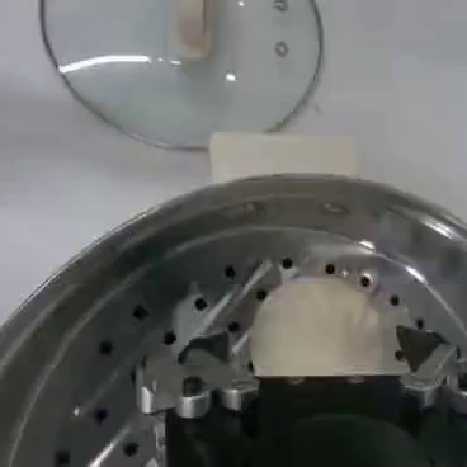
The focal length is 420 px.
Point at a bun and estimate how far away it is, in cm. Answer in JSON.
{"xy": [316, 328], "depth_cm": 24.0}
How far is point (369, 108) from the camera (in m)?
0.472
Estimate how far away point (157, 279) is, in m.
0.232
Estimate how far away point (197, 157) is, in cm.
41.2
